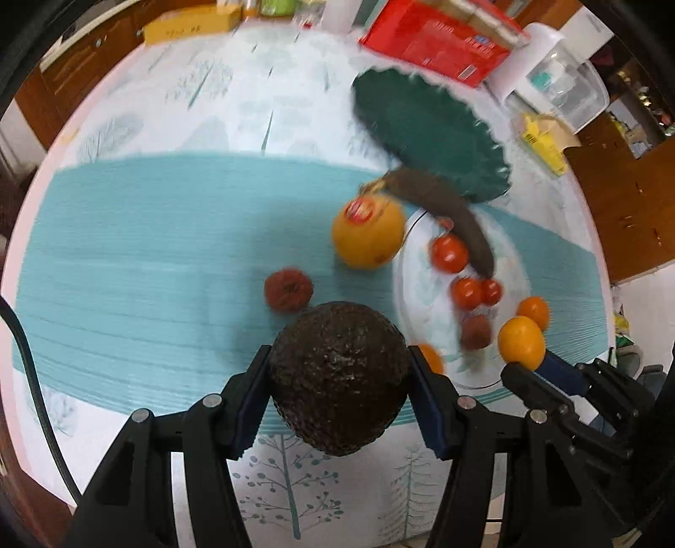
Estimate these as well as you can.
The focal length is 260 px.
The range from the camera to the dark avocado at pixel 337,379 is 83mm.
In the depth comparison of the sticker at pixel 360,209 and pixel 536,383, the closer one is pixel 536,383.
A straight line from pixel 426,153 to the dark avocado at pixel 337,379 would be 278mm long.
